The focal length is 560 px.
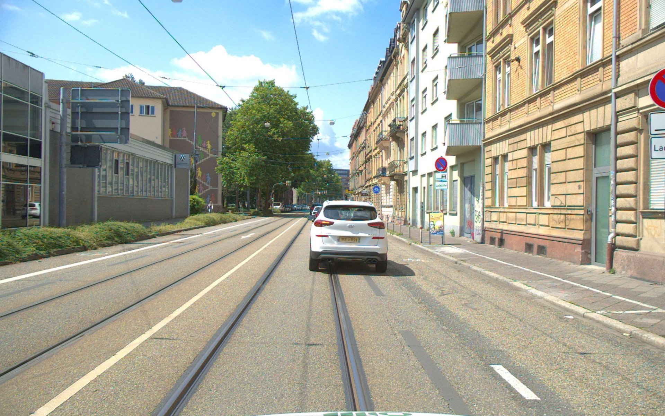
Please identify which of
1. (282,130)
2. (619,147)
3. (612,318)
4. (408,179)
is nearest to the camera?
(612,318)

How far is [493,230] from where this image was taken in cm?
2244

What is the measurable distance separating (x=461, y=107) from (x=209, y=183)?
178 ft

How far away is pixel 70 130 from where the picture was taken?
95.8 feet

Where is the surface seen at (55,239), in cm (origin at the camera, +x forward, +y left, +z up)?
(1698, 856, -100)

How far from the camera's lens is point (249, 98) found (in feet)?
242

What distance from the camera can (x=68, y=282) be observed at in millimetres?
10491

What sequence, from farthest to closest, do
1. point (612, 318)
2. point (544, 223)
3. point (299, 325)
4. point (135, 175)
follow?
point (135, 175) > point (544, 223) > point (612, 318) > point (299, 325)

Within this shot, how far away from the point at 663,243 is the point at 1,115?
2370 centimetres

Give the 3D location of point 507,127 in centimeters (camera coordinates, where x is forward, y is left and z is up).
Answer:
(2094, -634, 277)

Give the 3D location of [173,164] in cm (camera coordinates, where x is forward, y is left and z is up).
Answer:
(4982, 1468, 341)

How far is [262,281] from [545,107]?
1097cm

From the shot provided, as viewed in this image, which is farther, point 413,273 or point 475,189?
point 475,189

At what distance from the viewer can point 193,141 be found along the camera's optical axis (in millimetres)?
76275

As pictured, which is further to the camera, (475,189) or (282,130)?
(282,130)

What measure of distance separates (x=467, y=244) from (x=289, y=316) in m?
15.9

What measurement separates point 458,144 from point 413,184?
17518 mm

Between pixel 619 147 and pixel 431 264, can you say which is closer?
pixel 619 147

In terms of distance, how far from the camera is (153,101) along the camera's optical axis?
70.0 metres

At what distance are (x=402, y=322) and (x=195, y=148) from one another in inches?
2283

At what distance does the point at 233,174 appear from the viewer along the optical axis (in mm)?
73486

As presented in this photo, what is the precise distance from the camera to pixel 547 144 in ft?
58.5

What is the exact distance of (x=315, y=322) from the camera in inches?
287
